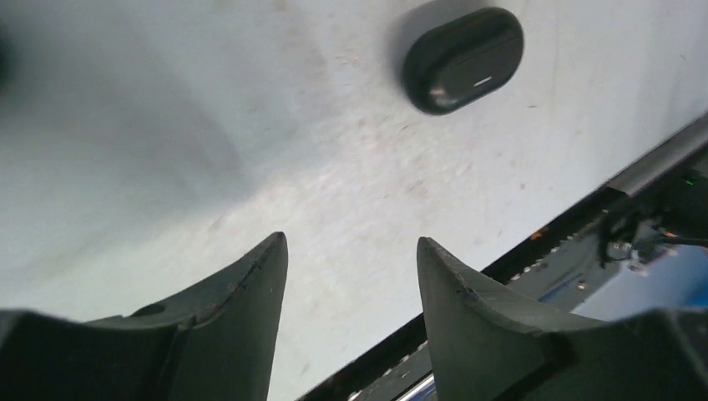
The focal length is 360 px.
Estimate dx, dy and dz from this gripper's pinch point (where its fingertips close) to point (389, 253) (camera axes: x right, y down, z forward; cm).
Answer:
(2.3, 1.5, 7.5)

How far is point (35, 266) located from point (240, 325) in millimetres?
100

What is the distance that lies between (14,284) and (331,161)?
0.441 feet

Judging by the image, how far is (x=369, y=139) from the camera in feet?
0.594

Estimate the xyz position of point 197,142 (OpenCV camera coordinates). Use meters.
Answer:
(-0.064, -0.024, 0.144)

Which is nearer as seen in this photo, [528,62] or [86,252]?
[86,252]

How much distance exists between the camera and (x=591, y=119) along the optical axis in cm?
26.4

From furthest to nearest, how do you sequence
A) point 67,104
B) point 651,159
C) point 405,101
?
point 651,159
point 405,101
point 67,104

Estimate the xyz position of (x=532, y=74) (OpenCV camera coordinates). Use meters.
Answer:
(0.106, -0.076, 0.215)

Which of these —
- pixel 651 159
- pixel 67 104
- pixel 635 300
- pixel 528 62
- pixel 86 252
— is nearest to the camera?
pixel 67 104

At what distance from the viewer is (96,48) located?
0.117m

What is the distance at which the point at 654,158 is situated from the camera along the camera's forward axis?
0.360m

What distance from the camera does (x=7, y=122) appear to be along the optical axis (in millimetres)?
114

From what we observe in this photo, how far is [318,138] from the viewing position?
0.550ft

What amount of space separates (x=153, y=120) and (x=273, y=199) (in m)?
0.060

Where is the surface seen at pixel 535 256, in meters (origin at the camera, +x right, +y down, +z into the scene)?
(0.159, 0.048, 0.316)

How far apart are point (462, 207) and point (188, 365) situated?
201 mm

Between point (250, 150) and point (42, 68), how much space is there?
7.2 cm

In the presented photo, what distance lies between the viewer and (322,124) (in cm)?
16.6

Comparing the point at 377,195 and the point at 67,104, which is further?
the point at 377,195

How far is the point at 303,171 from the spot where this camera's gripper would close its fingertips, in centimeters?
4.5

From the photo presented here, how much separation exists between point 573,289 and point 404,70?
32.4 centimetres

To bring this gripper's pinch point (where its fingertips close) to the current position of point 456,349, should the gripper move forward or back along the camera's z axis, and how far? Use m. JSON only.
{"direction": "back", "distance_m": 0.055}

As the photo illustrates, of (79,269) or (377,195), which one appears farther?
(377,195)

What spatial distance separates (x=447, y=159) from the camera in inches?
8.36

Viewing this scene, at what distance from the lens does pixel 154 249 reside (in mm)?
154

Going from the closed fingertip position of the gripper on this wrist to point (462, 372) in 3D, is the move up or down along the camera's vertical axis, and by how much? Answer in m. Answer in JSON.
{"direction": "down", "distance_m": 0.025}
